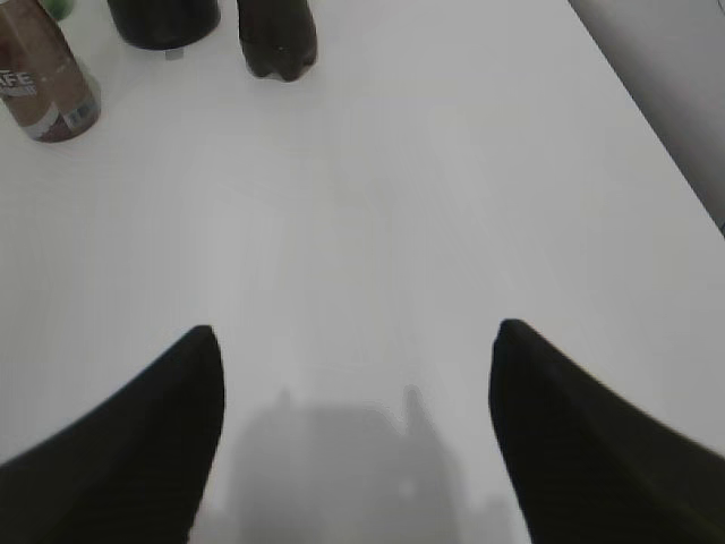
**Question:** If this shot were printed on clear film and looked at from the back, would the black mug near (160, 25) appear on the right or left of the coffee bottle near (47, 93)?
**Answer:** left

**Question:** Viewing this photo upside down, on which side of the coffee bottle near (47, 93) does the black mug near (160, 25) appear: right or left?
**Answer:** left

